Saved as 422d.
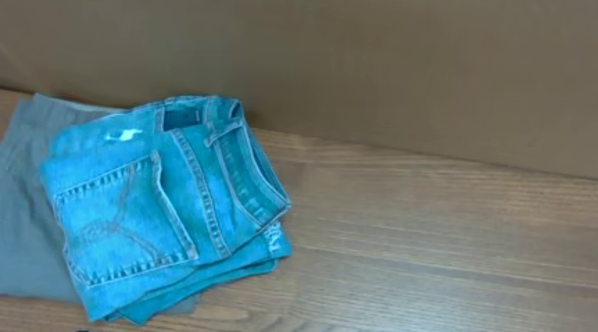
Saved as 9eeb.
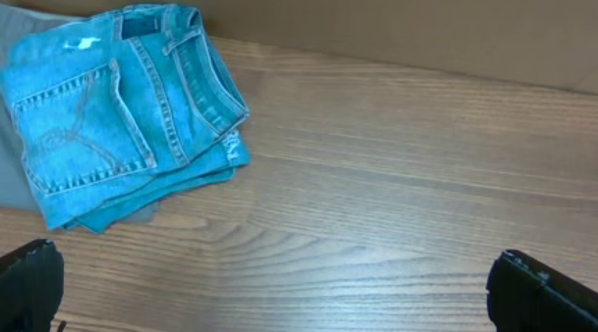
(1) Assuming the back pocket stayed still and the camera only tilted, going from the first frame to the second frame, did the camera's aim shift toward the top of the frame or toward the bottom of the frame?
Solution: toward the bottom of the frame
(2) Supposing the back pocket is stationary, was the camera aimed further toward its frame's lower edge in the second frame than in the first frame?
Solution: yes
